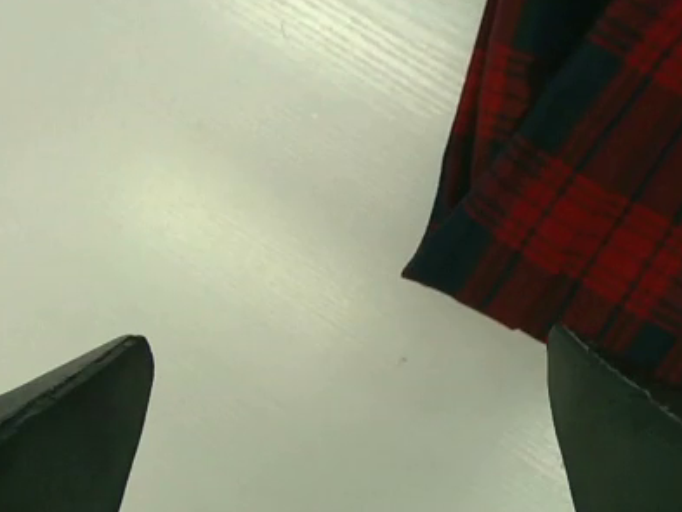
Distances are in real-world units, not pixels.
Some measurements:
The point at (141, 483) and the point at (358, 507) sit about 138 mm from each other.
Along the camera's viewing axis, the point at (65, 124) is 406 mm out.
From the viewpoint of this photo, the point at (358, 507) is 361 mm away.
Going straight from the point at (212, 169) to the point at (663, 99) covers 226 mm.
